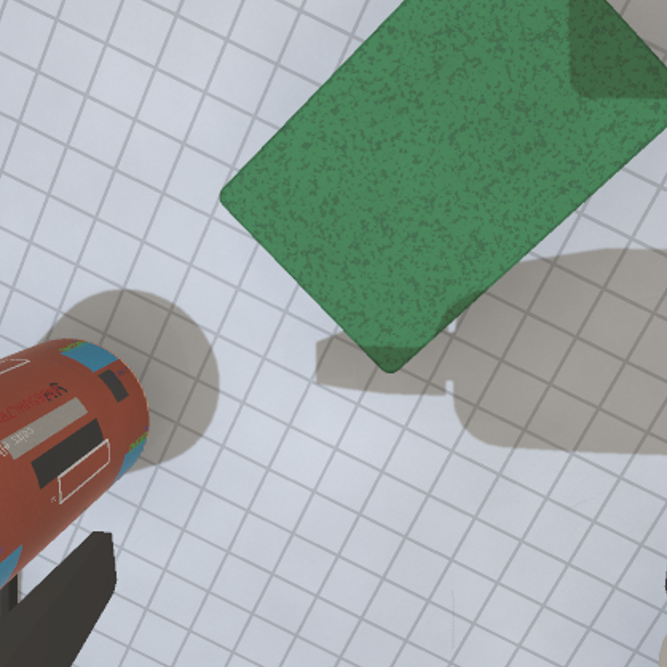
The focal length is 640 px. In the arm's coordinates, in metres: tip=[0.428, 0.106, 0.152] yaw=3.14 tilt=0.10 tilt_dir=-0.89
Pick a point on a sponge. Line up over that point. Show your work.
Sponge: at (453, 139)
Going straight down, the gripper lands at: (406, 393)
Gap right in the image ~ 0.014 m
Gap up in the image ~ 0.080 m
Image right, in the arm's axes = (cos(yaw), sin(yaw)) = (cos(3.14), sin(3.14)) = (-1.000, 0.002)
Image up, in the arm's axes = (-sin(yaw), cos(yaw)) = (-0.002, -1.000)
Move = gap right * image right + gap up * image up = 0.014 * (-1.000, 0.002) + 0.080 * (-0.002, -1.000) = (-0.014, -0.080) m
Goal = tip + move = (0.428, 0.106) + (-0.014, -0.080) = (0.414, 0.026) m
Length of the move = sqrt((-0.014)**2 + (-0.080)**2) = 0.081 m
Lined up to begin with (within 0.02 m)? 0.081 >= 0.02, so no
